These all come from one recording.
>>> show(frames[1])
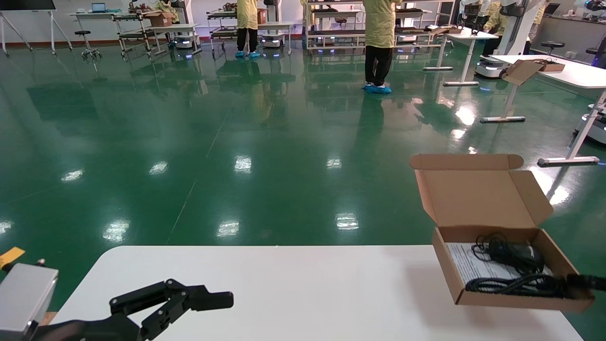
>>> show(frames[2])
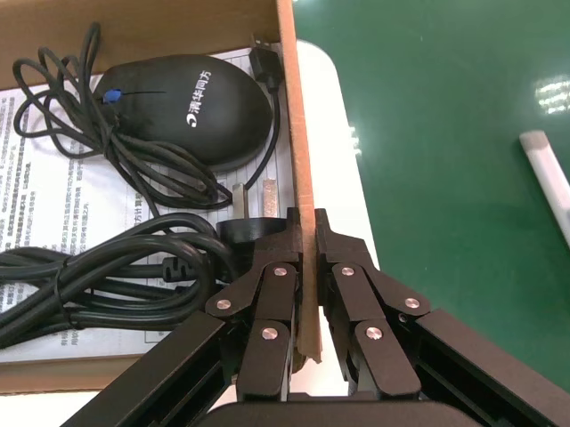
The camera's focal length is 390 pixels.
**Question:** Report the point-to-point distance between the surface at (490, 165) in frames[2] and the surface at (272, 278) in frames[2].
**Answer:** 1.036m.

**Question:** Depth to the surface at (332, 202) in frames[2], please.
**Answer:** 0.312m.

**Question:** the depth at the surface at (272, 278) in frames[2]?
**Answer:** 0.112m.

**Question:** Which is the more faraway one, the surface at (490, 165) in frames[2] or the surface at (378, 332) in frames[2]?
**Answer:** The surface at (490, 165) in frames[2].

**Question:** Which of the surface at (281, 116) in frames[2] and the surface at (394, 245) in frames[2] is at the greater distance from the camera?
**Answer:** The surface at (394, 245) in frames[2].

